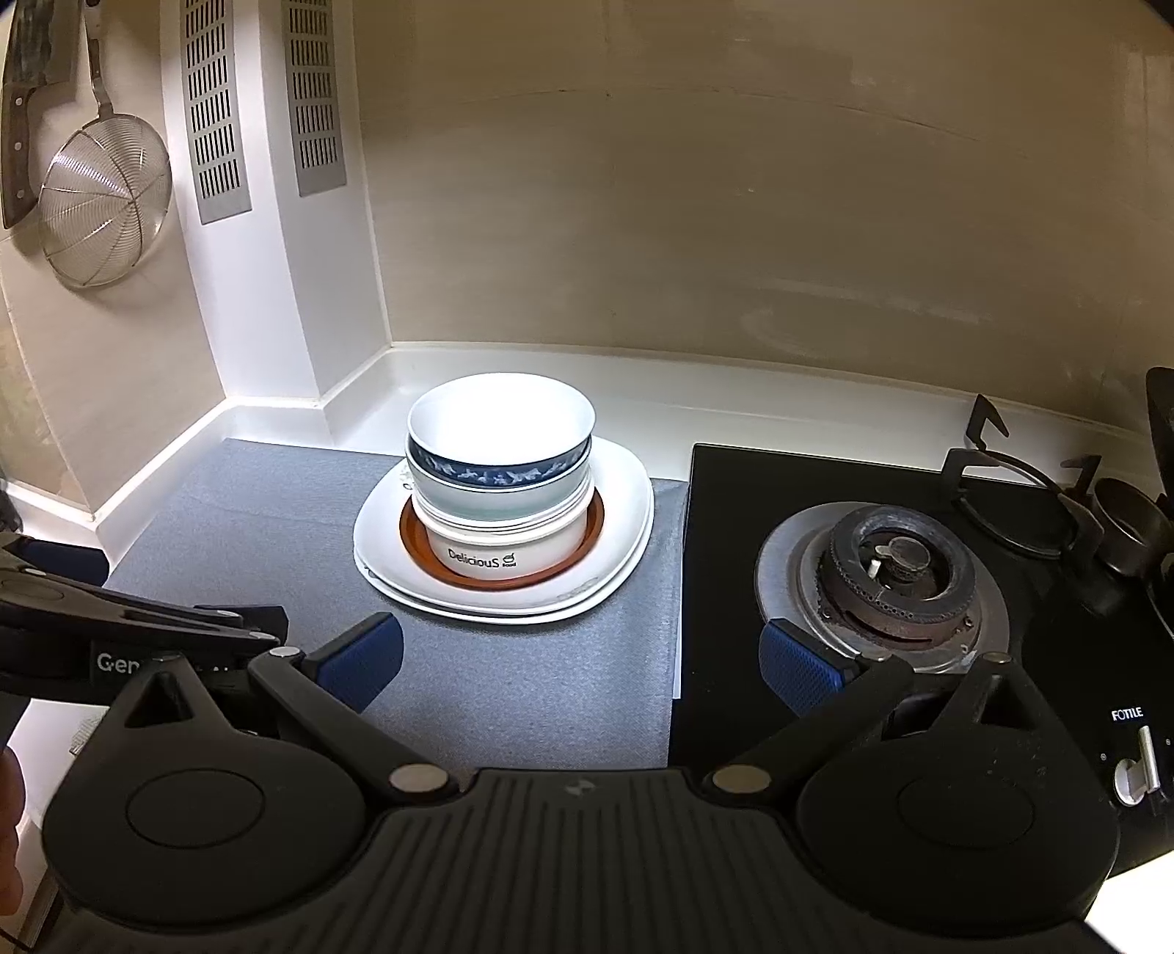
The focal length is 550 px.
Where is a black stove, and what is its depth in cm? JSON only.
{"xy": [931, 568], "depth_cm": 33.1}
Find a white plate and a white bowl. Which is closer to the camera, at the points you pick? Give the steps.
White plate: pixel (621, 478), depth ~ 43.1 cm
White bowl: pixel (483, 555), depth ~ 34.2 cm
Compare the depths: 34.2 < 43.1
Answer: white bowl
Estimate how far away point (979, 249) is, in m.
0.412
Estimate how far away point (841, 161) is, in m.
0.408
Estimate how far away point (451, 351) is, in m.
0.617
